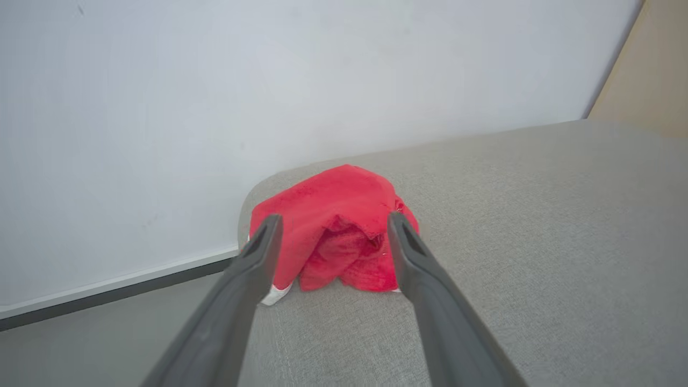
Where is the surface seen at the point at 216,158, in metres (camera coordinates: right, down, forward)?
(-0.274, -0.121, 0.562)

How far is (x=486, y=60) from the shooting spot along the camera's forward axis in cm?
60.9

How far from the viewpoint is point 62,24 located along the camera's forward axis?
361 mm

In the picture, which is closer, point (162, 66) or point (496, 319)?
point (496, 319)

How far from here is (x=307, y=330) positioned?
0.267m

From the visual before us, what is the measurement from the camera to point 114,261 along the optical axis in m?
0.608

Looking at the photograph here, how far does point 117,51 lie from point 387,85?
0.497 m

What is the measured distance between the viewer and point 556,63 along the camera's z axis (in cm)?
66.7

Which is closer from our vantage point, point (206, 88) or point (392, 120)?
point (206, 88)

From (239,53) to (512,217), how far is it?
1.732 ft

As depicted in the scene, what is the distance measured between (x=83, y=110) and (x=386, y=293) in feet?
1.908

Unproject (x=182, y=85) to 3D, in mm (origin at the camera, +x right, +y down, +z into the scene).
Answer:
(-292, -233, 465)

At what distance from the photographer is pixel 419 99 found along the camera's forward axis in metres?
0.624

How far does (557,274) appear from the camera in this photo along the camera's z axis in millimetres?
289

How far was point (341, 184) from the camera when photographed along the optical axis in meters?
0.291

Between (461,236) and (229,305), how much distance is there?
1.049 feet

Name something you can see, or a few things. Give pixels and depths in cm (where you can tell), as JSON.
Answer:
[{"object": "white band", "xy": [275, 294]}, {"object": "large light grey woven-fabric sofa", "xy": [537, 214], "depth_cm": 36.8}]

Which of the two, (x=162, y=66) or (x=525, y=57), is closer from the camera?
(x=162, y=66)
